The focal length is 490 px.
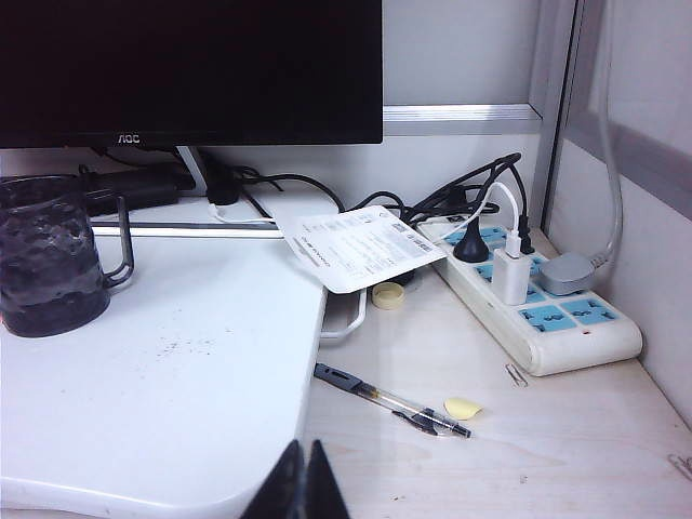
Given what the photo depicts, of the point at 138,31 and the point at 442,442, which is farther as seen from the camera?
the point at 138,31

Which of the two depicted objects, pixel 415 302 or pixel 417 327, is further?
pixel 415 302

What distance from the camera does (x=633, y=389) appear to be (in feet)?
1.262

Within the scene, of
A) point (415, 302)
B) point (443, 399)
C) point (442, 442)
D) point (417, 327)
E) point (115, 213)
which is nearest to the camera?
point (442, 442)

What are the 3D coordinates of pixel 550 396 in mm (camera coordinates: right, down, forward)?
(152, 106, 379)

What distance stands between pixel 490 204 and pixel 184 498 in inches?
19.10

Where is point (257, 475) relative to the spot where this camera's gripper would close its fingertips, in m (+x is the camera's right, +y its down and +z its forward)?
(-0.038, 0.071, 0.150)

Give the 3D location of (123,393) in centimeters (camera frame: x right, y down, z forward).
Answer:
(-13.9, 8.2, 30.0)

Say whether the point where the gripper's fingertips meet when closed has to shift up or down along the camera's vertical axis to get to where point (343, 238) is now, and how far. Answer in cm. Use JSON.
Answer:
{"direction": "up", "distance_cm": 5.6}

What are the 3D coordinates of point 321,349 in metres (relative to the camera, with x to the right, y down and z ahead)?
(-0.027, 0.081, 0.431)

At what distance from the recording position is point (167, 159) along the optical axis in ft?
2.091

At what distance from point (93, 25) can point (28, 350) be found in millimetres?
322

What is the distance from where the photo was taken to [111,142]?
531 millimetres

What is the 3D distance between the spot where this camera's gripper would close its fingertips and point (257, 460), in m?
0.176

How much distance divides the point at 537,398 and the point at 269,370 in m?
0.207

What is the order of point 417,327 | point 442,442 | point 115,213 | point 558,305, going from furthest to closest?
1. point 115,213
2. point 417,327
3. point 558,305
4. point 442,442

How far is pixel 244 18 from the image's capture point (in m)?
0.464

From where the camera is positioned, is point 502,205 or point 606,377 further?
point 502,205

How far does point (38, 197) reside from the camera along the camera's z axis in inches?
13.82

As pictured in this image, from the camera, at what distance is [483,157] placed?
0.619 metres

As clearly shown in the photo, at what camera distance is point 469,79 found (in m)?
0.607

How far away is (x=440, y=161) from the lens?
0.625 meters

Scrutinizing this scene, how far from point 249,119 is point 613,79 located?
359 mm

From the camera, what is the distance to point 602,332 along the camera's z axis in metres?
0.399

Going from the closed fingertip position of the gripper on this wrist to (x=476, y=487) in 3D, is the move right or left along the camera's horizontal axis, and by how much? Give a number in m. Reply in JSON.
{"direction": "right", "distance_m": 0.086}

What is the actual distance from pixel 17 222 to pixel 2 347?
0.091 meters

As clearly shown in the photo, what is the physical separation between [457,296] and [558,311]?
4.35 inches
